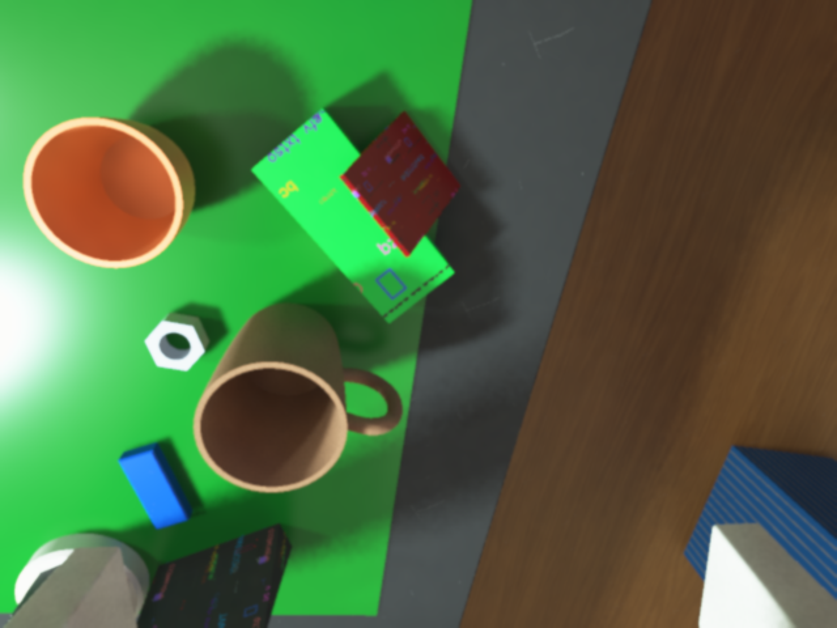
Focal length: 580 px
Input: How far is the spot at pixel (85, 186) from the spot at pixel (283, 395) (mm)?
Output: 181
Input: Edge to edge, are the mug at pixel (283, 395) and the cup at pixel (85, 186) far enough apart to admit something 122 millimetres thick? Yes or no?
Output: No
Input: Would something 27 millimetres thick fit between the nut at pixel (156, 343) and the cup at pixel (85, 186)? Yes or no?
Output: Yes
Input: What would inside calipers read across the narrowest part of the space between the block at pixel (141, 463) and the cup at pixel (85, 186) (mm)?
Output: 156
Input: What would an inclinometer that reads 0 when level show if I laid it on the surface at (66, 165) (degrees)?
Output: 82
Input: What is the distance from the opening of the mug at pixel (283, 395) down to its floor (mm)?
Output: 98
